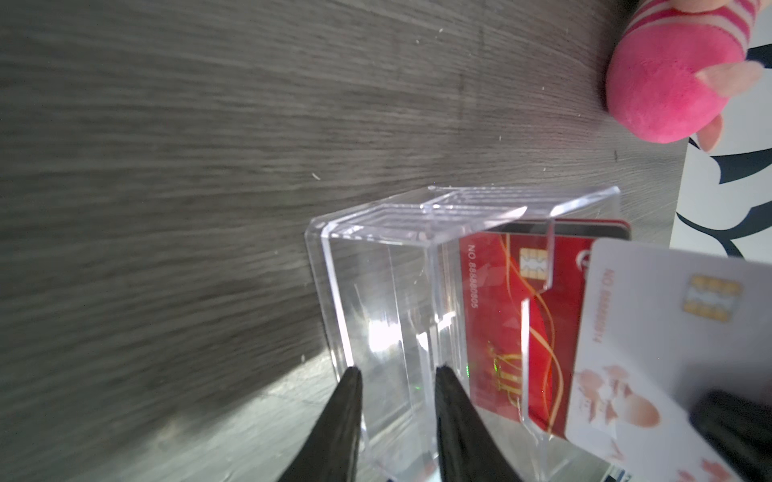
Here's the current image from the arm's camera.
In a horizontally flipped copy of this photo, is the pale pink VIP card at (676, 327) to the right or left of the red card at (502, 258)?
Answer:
left
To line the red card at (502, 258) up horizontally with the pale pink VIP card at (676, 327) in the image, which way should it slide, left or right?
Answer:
right
